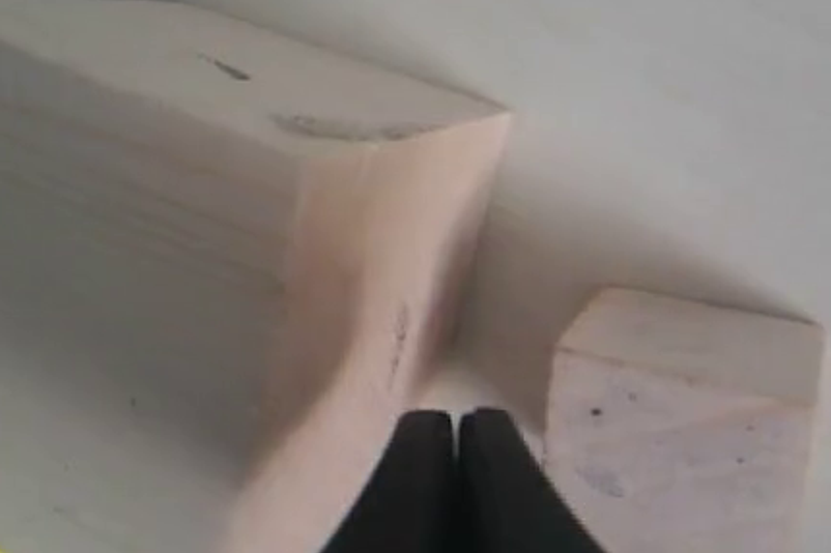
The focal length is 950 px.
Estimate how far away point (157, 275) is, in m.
0.126
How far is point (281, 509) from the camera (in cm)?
15.1
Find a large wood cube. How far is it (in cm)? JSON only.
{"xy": [151, 236], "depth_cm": 12.6}
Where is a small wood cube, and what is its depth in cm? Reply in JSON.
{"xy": [681, 399], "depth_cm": 14.1}
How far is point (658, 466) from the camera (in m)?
0.144
